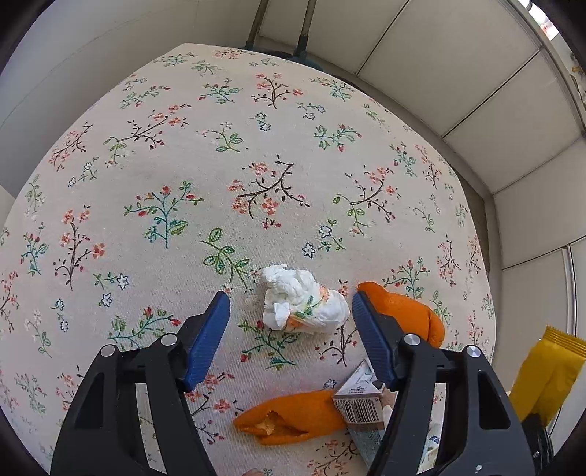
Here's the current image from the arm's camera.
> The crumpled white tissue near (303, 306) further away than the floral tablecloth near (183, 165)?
no
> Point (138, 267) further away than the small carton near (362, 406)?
yes
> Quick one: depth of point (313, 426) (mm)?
102 mm from the camera.
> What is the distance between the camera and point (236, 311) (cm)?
Depth: 13.0 cm.
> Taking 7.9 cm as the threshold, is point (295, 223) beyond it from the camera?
yes
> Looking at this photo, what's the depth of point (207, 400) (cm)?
Maybe 10.7 cm.
